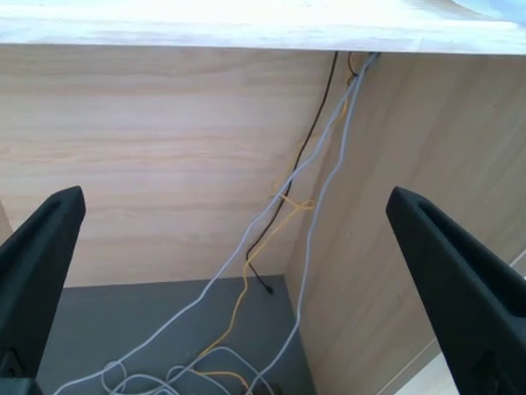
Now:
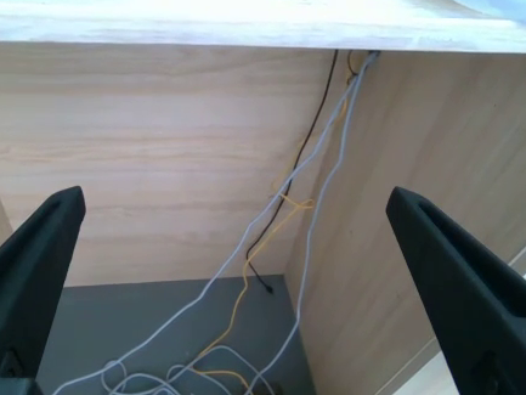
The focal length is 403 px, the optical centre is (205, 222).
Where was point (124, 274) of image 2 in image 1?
[124, 274]
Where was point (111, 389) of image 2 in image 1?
[111, 390]
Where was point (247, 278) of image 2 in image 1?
[247, 279]
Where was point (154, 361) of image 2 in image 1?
[155, 362]
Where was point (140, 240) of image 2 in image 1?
[140, 240]
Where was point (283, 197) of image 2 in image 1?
[283, 198]
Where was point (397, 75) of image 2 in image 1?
[398, 76]
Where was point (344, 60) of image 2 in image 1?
[344, 61]
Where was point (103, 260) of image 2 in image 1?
[104, 261]
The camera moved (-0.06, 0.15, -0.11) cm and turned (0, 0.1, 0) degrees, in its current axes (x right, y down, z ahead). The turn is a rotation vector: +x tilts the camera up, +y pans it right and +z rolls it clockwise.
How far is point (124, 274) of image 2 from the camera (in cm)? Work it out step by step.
In image 1: (124, 274)
Lens distortion: small
Without the rotation = (124, 274) rotated by (0, -0.1, 0) degrees = (123, 274)
Shift in x = 123 − 124 = -1 px, too small to triangulate
Depth ≈ 115.8 cm
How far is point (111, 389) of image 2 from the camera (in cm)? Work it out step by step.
In image 1: (111, 390)
Lens distortion: small
Without the rotation = (111, 390) rotated by (0, -0.1, 0) degrees = (110, 390)
Shift in x = 110 − 111 = -1 px, too small to triangulate
Depth ≈ 100.8 cm
